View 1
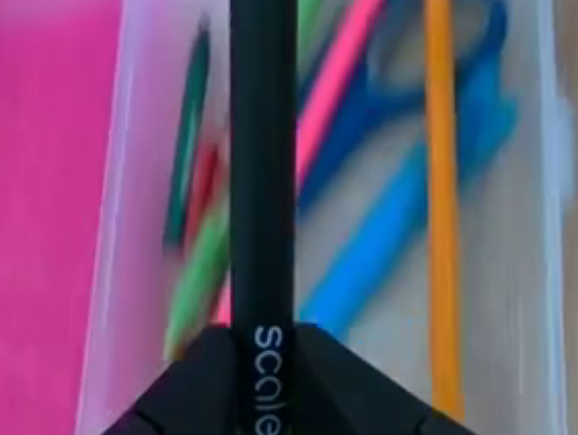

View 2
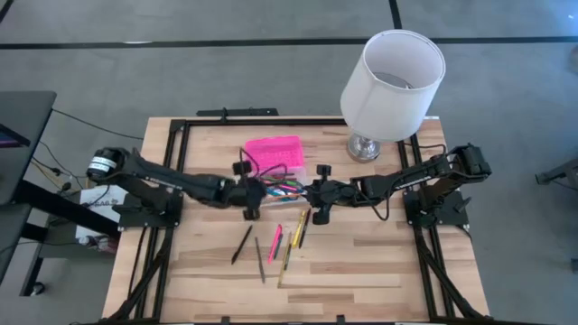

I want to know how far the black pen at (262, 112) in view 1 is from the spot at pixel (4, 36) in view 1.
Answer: The spot at pixel (4, 36) in view 1 lies at a distance from the black pen at (262, 112) in view 1 of about 24.8 cm.
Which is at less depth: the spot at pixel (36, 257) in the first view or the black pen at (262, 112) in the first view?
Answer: Out of the spot at pixel (36, 257) in the first view and the black pen at (262, 112) in the first view, closest to the camera is the black pen at (262, 112) in the first view.
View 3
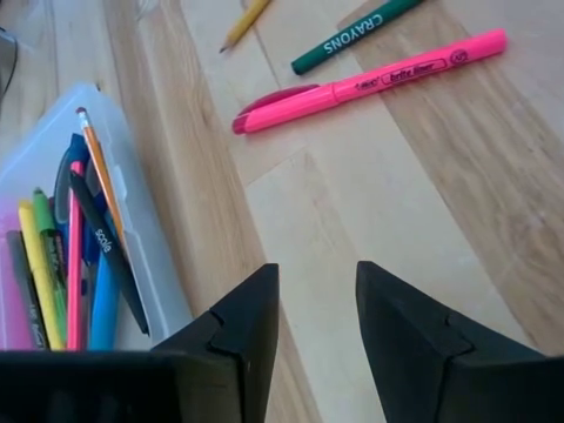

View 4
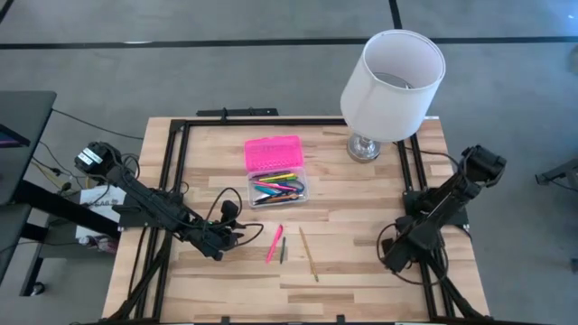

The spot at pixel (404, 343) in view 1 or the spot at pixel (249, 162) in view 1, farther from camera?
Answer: Of the pair the spot at pixel (404, 343) in view 1 and the spot at pixel (249, 162) in view 1, the one farther out is the spot at pixel (404, 343) in view 1.
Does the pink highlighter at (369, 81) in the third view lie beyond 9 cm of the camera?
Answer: Yes
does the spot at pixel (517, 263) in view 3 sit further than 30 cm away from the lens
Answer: No
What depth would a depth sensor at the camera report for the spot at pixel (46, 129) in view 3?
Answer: Measured from the camera, the spot at pixel (46, 129) in view 3 is 28.8 cm away.
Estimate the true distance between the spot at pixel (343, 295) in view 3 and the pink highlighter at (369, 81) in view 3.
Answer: The actual distance between the spot at pixel (343, 295) in view 3 and the pink highlighter at (369, 81) in view 3 is close to 10.2 cm.
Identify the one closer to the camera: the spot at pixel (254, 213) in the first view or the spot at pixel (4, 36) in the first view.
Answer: Between the spot at pixel (254, 213) in the first view and the spot at pixel (4, 36) in the first view, the lens is nearest to the spot at pixel (254, 213) in the first view.
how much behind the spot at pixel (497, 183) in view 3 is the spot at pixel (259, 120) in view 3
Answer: Relative to the spot at pixel (497, 183) in view 3, the spot at pixel (259, 120) in view 3 is further back by 6.0 cm.
